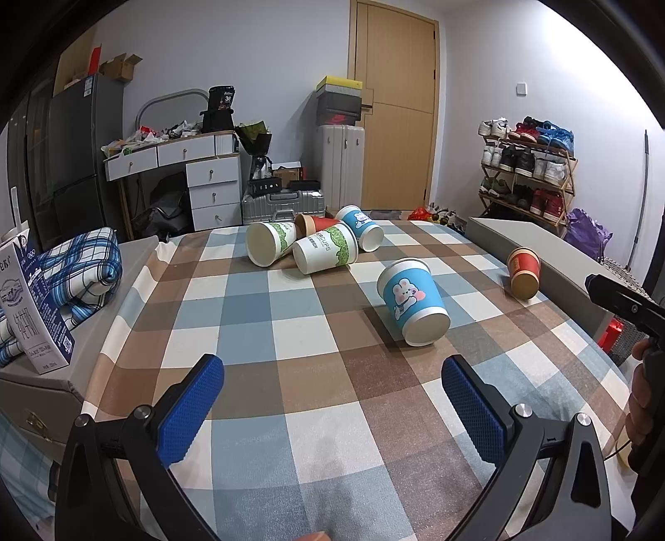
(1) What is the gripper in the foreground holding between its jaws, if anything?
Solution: Nothing
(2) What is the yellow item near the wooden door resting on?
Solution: The yellow item is on top of a grey box stacked on a pale suitcase.
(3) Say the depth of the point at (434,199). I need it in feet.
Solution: 7.6 feet.
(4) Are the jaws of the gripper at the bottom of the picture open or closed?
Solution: Open
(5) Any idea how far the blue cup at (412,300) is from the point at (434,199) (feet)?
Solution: 8.0 feet.
